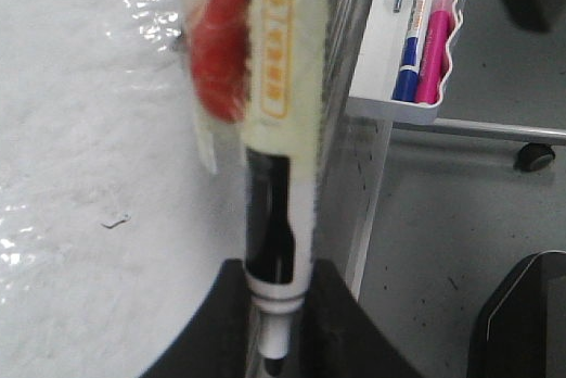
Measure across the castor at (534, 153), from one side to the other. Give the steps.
Real size: about 5.7 cm
Opposite edges: (534, 143), (534, 172)
Size in the image = 172 - 143 = 29 px
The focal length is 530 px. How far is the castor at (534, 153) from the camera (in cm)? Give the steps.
Depth = focal length * real size / size in the image = 530 * 5.7 / 29 = 104.2 cm
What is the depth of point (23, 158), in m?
0.171
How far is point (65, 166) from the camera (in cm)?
17.7
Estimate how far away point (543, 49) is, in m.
1.192
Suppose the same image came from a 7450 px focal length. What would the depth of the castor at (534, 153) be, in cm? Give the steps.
Depth = focal length * real size / size in the image = 7450 * 5.7 / 29 = 1464.3 cm
